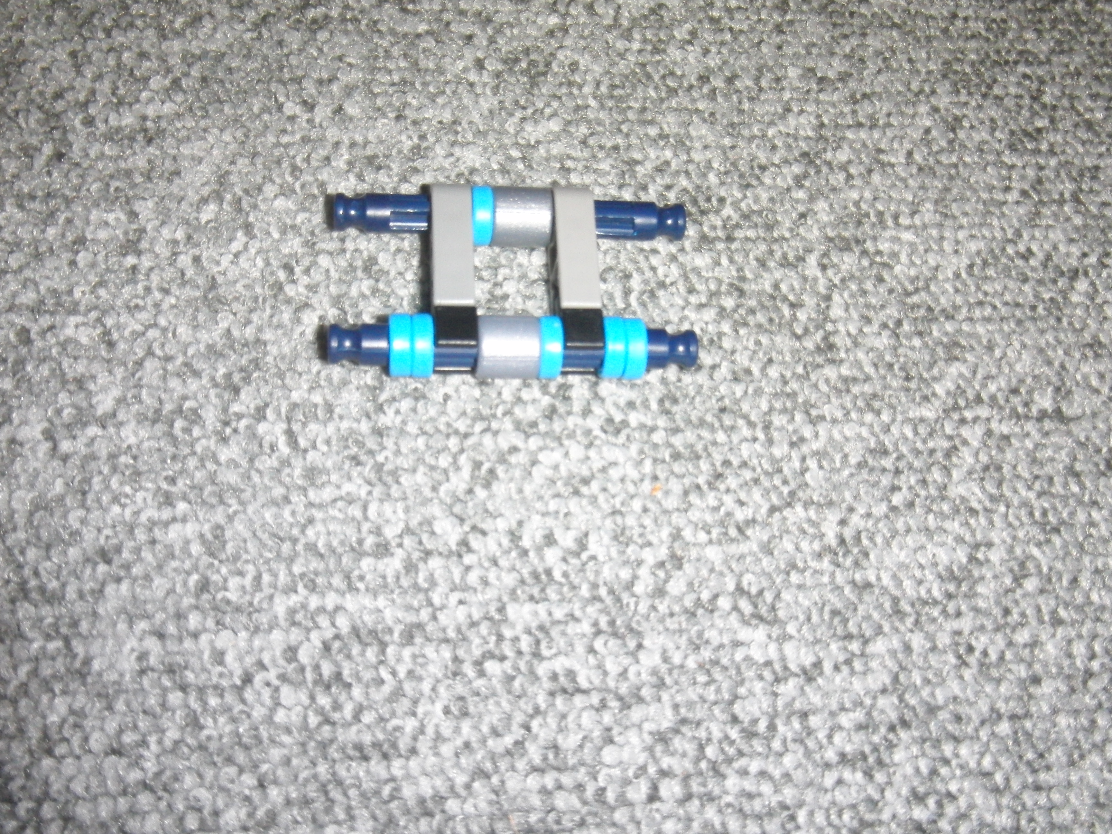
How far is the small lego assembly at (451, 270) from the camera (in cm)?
18.5
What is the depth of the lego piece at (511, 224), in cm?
18.5
